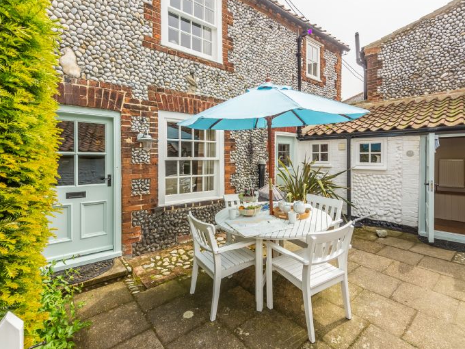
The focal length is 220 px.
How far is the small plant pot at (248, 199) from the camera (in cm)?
340.0
